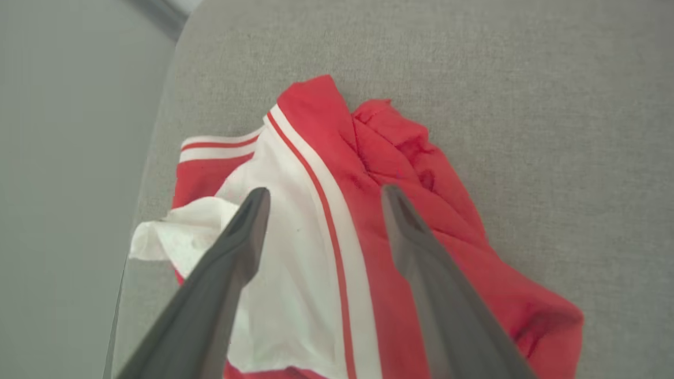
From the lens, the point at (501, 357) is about 53 millimetres away.
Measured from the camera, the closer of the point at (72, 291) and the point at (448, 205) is the point at (448, 205).
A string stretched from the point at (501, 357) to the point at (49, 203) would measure 573 millimetres.
